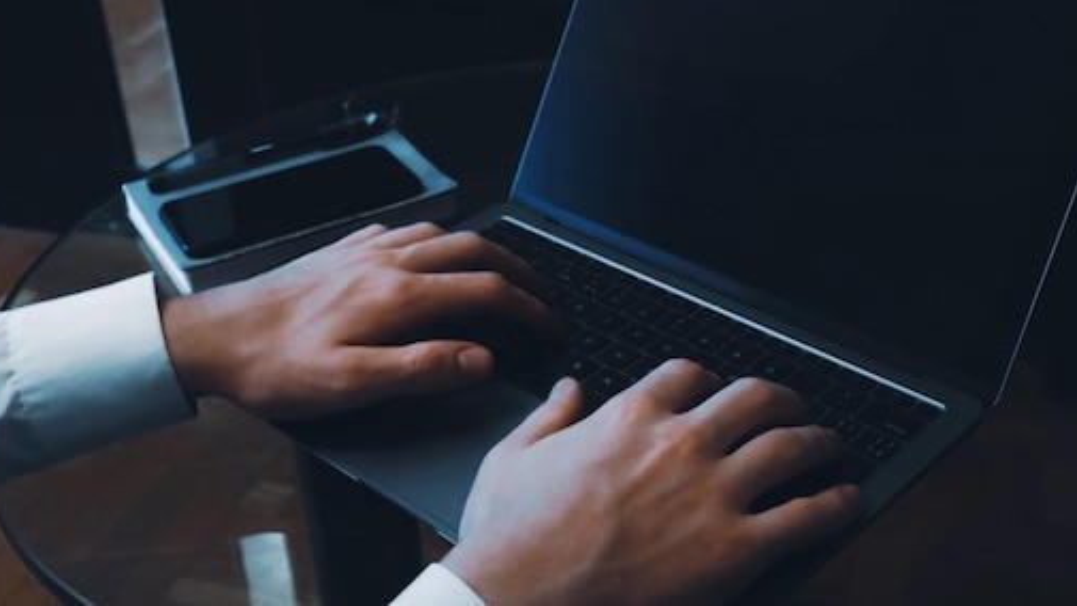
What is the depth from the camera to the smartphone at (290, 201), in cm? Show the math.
Edge pixels: (173, 234), (409, 168)
True size parallel to the image plane ≈ 16.5 cm
Apparent size = √((409 - 173)² + (234 - 168)²) = 245 px
Focal length ≈ 1350 px
Depth = focal length · true size / apparent size = 1350 · 16.5 / 245 = 90.9 cm
